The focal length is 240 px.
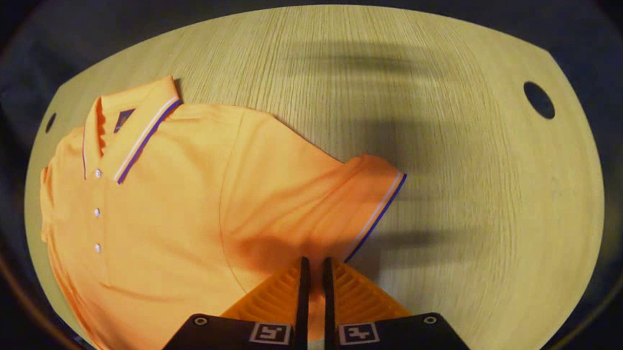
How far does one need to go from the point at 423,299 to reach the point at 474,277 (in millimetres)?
46

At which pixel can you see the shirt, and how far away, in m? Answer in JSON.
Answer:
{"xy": [174, 191], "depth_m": 0.162}

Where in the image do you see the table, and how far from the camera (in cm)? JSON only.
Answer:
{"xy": [461, 191], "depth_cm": 14.6}

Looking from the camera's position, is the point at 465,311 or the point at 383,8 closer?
the point at 465,311

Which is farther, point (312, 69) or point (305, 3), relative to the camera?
point (305, 3)

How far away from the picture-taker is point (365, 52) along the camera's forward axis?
184 millimetres

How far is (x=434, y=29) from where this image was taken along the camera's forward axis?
19.2cm

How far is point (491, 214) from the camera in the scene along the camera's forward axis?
13.8 centimetres

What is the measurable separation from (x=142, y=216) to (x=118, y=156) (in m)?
0.07

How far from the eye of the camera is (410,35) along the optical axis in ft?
0.62

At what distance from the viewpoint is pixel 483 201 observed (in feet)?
0.46

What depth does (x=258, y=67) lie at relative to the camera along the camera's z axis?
187 mm

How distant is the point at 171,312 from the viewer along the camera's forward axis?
133 mm

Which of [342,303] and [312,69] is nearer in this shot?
[342,303]

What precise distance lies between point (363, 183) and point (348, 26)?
19.2 centimetres

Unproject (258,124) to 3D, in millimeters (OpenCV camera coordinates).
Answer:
(-41, -44, 171)

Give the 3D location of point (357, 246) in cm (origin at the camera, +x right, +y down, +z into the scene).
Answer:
(3.0, 5.4, 14.4)

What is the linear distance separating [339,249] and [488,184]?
0.13 m

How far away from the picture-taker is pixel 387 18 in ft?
0.65
